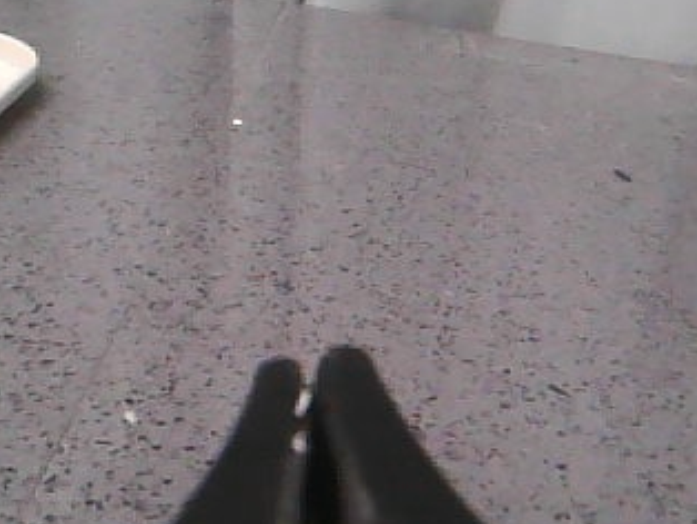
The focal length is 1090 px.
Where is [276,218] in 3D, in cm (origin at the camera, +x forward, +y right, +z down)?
(37.9, -2.5, -1.5)

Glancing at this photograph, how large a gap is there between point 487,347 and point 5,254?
0.481 feet

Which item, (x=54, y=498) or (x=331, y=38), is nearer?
(x=54, y=498)

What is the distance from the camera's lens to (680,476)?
28.7 cm

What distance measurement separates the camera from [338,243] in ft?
1.21

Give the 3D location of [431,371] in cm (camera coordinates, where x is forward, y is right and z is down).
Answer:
(31.1, 2.3, 3.0)

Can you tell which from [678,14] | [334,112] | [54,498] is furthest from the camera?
[678,14]

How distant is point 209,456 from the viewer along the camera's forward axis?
0.867ft

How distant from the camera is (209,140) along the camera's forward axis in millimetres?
431

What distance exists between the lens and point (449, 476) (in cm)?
27.3

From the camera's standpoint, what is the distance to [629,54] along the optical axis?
64.7cm

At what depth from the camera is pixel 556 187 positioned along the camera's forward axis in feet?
1.45

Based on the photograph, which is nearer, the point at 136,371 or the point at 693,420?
the point at 136,371

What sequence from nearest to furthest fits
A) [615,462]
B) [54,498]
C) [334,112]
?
1. [54,498]
2. [615,462]
3. [334,112]

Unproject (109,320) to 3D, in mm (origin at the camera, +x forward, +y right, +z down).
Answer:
(307, -67, 16)

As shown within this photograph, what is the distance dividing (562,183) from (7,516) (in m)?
0.28

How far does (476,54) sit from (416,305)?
284mm

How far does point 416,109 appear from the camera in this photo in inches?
19.63

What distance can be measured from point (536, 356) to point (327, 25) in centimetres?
31.8

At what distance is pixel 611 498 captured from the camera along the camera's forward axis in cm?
27.6

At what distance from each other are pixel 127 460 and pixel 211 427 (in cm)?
2.4

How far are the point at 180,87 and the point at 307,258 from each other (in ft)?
0.51

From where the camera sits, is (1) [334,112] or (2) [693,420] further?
(1) [334,112]
